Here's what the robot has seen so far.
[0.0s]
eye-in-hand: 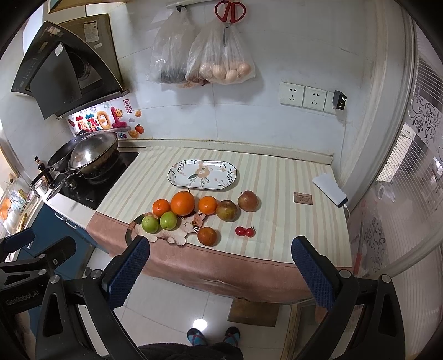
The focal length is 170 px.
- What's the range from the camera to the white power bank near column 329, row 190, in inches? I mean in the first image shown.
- Maybe 23 in.
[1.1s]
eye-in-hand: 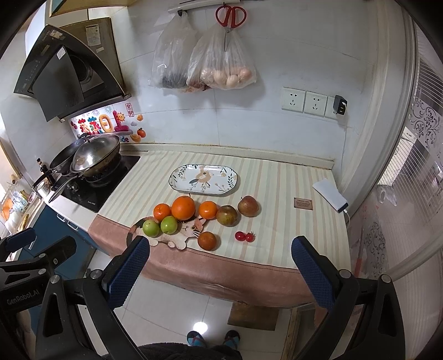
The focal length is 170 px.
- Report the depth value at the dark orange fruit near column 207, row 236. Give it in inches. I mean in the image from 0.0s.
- 18 in or so.
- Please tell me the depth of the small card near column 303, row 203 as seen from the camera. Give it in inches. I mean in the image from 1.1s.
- It's 23 in away.
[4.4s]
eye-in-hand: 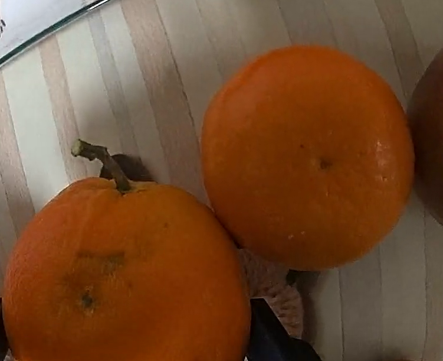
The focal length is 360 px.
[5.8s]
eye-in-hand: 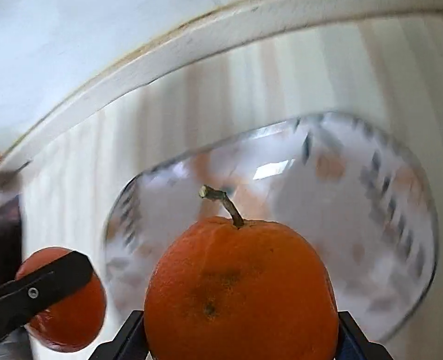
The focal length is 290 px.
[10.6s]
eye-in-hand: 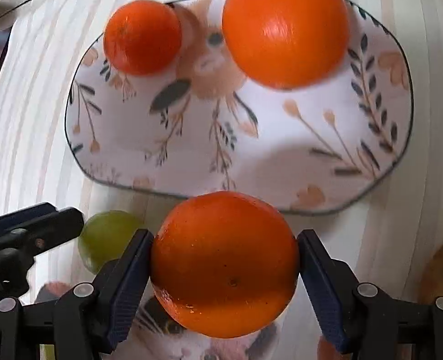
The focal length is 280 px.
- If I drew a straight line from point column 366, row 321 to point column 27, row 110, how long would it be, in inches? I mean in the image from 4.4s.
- Looks like 6 in.
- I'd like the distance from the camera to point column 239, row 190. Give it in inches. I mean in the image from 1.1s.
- 26 in or so.
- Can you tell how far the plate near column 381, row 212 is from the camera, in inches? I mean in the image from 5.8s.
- 7 in, roughly.
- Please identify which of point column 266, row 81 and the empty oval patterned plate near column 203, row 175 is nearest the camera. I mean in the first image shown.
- Point column 266, row 81, it seems.
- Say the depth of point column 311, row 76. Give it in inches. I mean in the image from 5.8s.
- 9 in.
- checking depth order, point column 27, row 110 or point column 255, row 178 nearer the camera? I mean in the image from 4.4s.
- Point column 255, row 178 sits closer.
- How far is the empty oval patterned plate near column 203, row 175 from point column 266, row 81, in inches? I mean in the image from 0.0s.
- 18 in
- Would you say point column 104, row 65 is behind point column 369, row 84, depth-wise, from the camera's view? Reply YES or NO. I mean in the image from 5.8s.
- YES
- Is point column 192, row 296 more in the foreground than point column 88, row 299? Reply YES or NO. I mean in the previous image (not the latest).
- YES
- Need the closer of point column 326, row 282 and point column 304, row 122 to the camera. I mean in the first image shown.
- Point column 326, row 282 is closer.
